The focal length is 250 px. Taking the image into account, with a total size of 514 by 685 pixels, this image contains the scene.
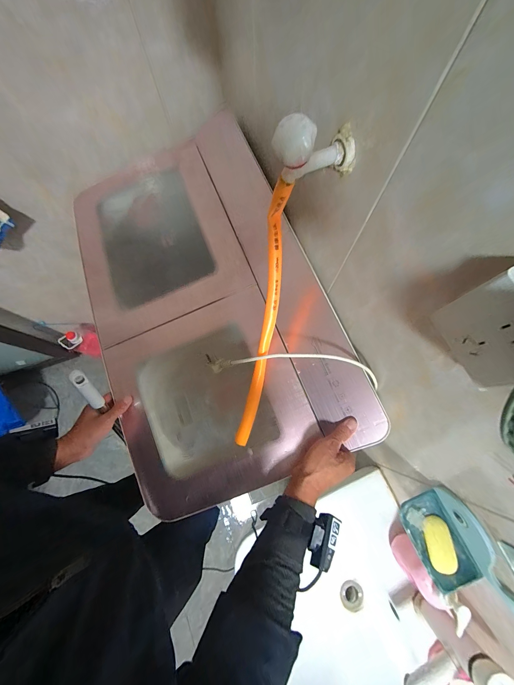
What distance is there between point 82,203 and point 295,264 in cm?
62.4

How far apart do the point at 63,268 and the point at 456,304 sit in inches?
50.22

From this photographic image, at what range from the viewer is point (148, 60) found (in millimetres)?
605

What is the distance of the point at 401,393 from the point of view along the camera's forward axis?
43.1 centimetres

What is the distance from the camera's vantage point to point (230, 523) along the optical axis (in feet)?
4.305

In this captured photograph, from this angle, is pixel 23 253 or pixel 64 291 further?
pixel 64 291

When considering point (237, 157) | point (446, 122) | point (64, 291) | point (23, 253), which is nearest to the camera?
point (446, 122)

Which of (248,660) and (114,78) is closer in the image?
(248,660)

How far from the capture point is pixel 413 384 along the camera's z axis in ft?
1.260

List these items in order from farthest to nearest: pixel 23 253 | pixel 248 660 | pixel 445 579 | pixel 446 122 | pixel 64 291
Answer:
1. pixel 64 291
2. pixel 23 253
3. pixel 445 579
4. pixel 248 660
5. pixel 446 122

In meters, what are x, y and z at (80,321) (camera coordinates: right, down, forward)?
(-0.986, -0.115, 1.399)

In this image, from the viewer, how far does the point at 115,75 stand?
605 millimetres

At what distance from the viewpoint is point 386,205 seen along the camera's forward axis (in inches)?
11.65

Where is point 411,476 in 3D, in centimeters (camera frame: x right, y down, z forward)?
(30.7, 26.7, 49.9)

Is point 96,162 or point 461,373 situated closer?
point 461,373

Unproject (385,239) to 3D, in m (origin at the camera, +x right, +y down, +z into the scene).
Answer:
(0.167, -0.134, 0.326)

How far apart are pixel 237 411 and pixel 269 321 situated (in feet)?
0.704

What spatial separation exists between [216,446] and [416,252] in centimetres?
47.2

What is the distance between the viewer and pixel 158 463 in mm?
527

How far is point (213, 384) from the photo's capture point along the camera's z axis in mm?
566

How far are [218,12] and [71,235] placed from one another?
0.764 metres

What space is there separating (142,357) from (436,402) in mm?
565

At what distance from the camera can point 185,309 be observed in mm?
567
